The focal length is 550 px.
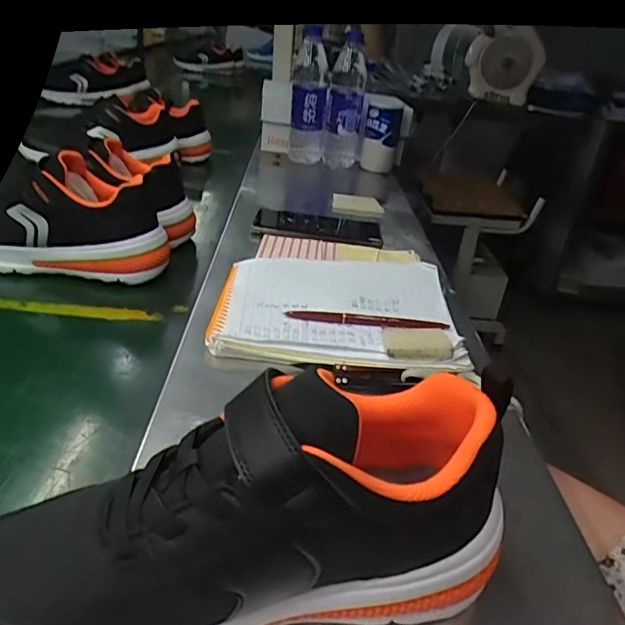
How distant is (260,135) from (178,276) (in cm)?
48.5

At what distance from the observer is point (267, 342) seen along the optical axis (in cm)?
43.0

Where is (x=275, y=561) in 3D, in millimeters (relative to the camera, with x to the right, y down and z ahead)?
(-13, 91, 199)

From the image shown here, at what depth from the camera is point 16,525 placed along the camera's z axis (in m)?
0.222

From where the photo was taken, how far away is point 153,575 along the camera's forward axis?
193mm

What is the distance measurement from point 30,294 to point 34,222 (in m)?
0.080

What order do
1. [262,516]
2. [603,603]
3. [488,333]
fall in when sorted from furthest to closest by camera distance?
[488,333]
[603,603]
[262,516]

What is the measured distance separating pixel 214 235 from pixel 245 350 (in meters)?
0.325

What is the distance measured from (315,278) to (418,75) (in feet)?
4.827

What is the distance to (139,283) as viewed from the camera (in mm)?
574

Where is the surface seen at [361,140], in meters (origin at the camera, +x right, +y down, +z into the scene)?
(0.086, -0.306, 0.970)

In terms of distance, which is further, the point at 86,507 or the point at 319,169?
the point at 319,169

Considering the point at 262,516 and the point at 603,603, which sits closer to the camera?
the point at 262,516

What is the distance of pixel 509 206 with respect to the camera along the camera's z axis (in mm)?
1931

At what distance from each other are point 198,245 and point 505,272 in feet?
5.554

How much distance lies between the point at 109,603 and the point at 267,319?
295 mm

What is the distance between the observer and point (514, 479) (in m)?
0.346

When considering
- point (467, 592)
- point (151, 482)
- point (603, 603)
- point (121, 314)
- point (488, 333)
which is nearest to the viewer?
point (151, 482)

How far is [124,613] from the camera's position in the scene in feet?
0.625

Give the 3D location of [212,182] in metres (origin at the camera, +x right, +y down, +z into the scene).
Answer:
(-0.181, -0.236, 0.990)

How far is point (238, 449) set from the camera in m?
0.200

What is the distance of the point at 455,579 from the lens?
23.8 cm

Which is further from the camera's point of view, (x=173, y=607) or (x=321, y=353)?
(x=321, y=353)
